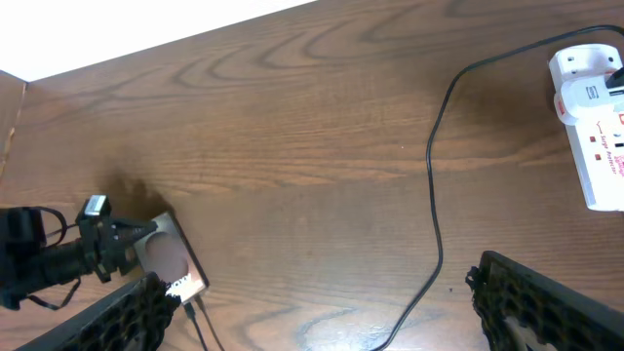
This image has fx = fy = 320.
The distance between the lens and the socket at pixel x=593, y=131 is 0.369 meters.
Pixel x=144, y=134 sits deeper in the scene than pixel x=556, y=191, by 0.261 meters.
For pixel x=346, y=217 versus pixel x=116, y=278, closer to the camera is pixel x=346, y=217.
The distance from pixel x=373, y=44 to the socket at pixel x=593, y=131 is 0.322 meters.
The straight-line distance between pixel x=116, y=278 and pixel x=19, y=253 is 0.169 meters.
